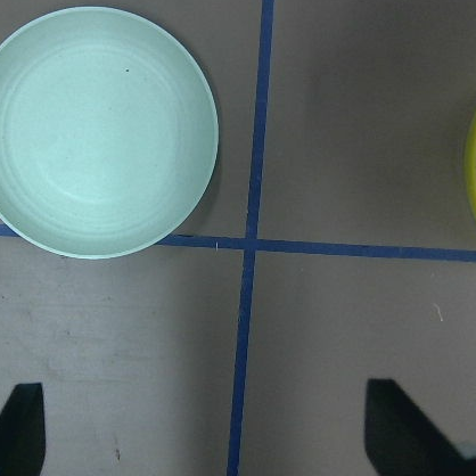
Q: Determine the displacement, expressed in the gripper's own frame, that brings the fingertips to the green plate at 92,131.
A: left by 69 mm, up by 89 mm and forward by 293 mm
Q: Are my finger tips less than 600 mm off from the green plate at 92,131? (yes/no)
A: yes
